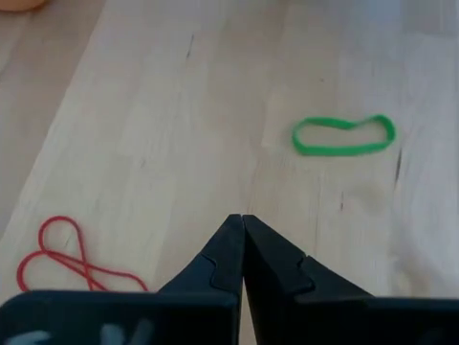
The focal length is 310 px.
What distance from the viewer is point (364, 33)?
25.9cm

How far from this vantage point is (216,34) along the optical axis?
9.36 inches

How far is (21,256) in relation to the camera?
16.8 centimetres

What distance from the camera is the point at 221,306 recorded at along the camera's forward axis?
0.034 meters

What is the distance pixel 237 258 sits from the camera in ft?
0.239

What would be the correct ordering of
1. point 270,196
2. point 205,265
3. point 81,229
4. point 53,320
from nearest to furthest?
point 53,320, point 205,265, point 81,229, point 270,196

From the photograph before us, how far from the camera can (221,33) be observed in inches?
9.40

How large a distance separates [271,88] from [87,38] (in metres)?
0.140

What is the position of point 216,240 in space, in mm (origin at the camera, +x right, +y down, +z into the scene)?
(-4, 18, 83)

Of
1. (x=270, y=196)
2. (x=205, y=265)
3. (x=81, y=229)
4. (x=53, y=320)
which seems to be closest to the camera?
(x=53, y=320)

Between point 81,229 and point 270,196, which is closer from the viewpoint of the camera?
point 81,229

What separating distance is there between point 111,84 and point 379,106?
19.5cm

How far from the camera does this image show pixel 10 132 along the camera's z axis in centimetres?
19.0

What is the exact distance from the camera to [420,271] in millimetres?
202

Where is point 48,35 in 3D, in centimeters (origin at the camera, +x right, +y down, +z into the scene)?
(-13.3, -10.0, 21.6)

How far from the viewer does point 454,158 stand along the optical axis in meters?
0.233

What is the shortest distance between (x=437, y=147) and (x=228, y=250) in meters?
0.219

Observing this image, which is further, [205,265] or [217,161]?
[217,161]

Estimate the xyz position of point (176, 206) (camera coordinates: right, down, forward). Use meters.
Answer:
(-0.033, 0.021, 0.191)

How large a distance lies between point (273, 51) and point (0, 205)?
0.708 feet

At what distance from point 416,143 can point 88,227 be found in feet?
0.757

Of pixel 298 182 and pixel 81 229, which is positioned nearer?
pixel 81 229

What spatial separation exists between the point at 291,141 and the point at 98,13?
174 mm
